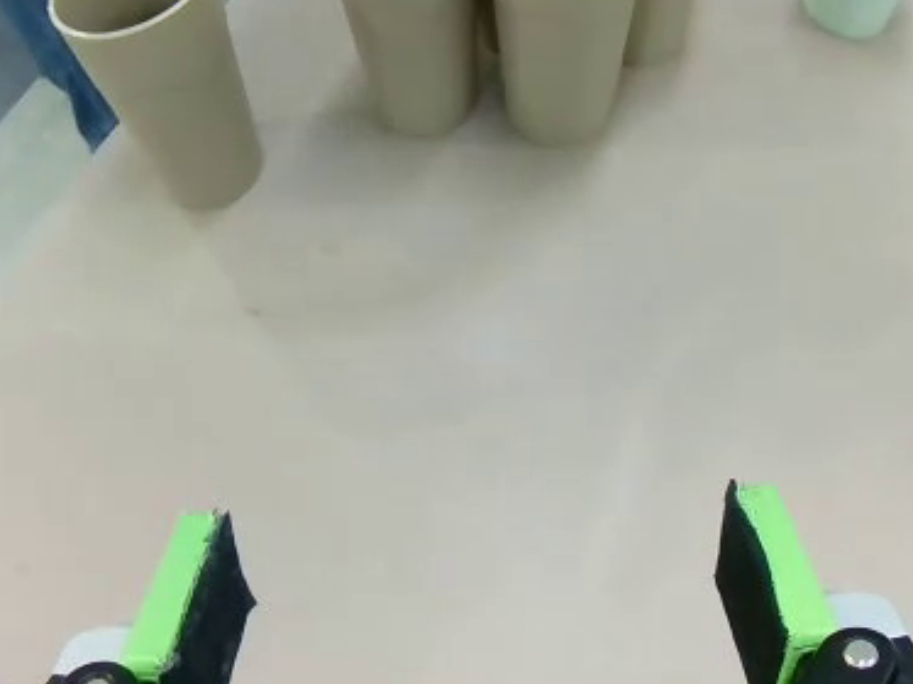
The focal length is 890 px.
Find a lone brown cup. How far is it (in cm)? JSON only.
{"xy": [164, 62], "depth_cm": 42.6}
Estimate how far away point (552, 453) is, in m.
0.433
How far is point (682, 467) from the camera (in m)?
0.420
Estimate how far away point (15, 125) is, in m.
1.908
